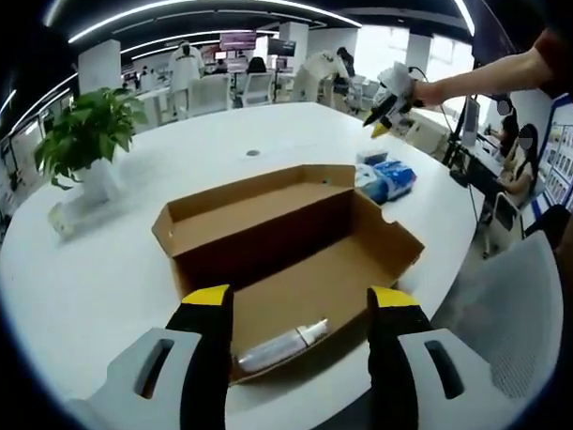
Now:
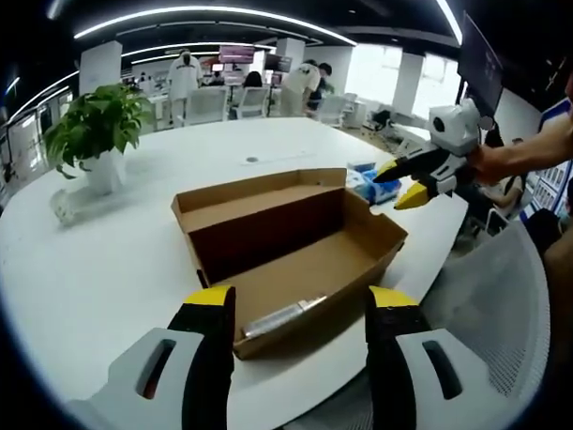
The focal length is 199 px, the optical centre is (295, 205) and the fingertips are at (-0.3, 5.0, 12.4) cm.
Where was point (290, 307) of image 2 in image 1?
[289, 334]
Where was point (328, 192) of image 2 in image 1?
[336, 196]
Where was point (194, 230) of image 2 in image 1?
[180, 253]
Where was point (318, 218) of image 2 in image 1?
[323, 225]
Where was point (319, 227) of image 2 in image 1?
[325, 234]
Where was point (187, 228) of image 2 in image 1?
[172, 251]
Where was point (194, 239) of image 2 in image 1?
[181, 262]
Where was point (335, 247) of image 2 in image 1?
[343, 257]
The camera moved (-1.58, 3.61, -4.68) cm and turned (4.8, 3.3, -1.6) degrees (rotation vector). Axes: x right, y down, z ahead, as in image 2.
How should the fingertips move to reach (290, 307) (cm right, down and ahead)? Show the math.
In image 1: (289, 334)
Lens distortion: too large to triangulate
Depth by eye: about 23.0 cm
Right of the camera: about -0.7 cm
Down from the camera: about 13.0 cm
Offset = (right, down, depth) - fingertips = (-0.7, 13.0, 23.0) - (-0.3, 5.0, 12.4) = (-0.4, 8.0, 10.6) cm
If I closed now, would that point be between the fingertips? no
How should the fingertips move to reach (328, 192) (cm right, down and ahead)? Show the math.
In image 1: (336, 196)
Lens distortion: small
With the camera's turn undone = (336, 196) rotated by (-4.8, -3.3, 1.6) degrees = (324, 214)
Disparity in y = 214 - 192 = 22 px
Pixels from centre = 214 - 205 = 9 px
Depth = (focal length * move down - pixels from centre * move ahead) / disparity = (199 * 3.61 - 9 * (-4.68)) / 22 = (718.39 - (-42.12)) / 22 = 760.51 / 22 = 34.6 cm
Right of the camera = (x - centre x) * depth / focal length = (328 - 295) * 34.6 / 199 = 5.7 cm
Down from the camera = (y - centre y) * depth / focal length = (192 - 205) * 34.6 / 199 = -2.3 cm
Offset = (right, down, depth) - fingertips = (5.7, -2.3, 34.6) - (-0.3, 5.0, 12.4) = (6.0, -7.3, 22.2) cm
If I closed now, would that point be between the fingertips? no
